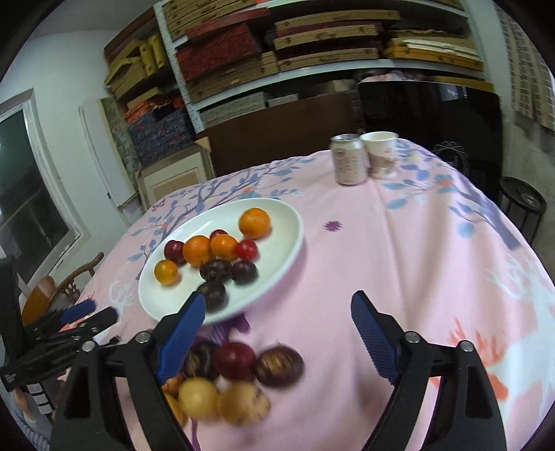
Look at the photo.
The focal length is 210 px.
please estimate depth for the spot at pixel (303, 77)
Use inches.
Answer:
~37.7 in
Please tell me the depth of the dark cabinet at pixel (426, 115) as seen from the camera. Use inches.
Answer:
~29.4 in
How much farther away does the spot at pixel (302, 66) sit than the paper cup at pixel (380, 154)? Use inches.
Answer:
~18.9 in
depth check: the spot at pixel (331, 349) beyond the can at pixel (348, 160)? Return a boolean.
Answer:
false
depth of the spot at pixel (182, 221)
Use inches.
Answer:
~17.9 in
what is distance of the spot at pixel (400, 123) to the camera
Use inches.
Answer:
~32.0 in
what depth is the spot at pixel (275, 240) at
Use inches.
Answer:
~11.9 in
